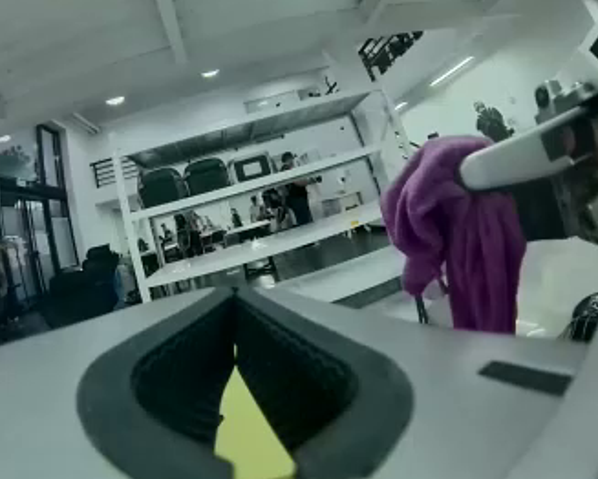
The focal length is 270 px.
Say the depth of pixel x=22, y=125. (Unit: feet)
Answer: 5.5
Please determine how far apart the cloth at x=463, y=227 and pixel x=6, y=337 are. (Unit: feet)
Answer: 16.3
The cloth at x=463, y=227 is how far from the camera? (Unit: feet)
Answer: 0.6
